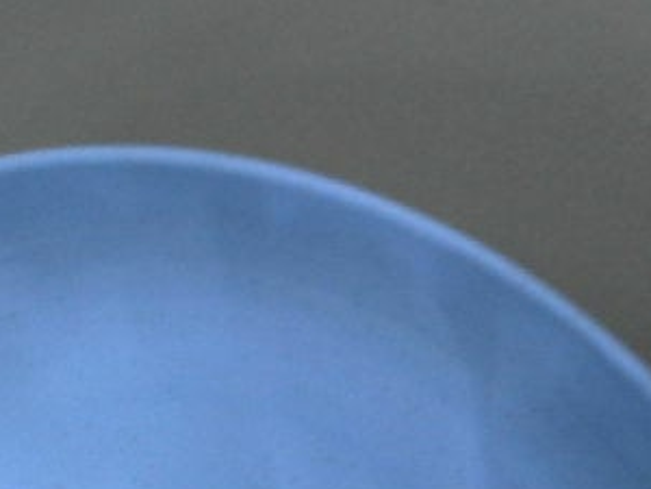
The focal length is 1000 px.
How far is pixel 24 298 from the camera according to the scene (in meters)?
0.187

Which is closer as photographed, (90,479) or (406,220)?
(406,220)

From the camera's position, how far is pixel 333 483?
0.184 m

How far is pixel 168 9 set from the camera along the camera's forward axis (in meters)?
0.181

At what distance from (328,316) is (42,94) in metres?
0.068

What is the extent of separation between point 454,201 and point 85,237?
66 mm

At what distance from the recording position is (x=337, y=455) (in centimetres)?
18.3

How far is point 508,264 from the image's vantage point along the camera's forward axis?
6.65 inches

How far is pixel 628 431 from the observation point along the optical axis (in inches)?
6.60

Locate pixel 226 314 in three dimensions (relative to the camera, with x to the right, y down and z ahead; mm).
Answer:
(-18, 12, 182)

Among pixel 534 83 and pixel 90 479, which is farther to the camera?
pixel 90 479

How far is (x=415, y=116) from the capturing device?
175mm

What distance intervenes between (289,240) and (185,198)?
20 mm

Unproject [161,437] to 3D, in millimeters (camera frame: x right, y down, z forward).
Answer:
(-30, 35, 189)

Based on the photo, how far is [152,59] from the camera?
183 mm

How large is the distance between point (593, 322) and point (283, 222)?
2.13 inches

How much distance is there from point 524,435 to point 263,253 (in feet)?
0.177

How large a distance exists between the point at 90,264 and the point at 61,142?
2.4 centimetres

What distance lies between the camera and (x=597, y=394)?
0.168 metres

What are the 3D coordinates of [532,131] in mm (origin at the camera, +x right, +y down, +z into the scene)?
(36, -19, 172)
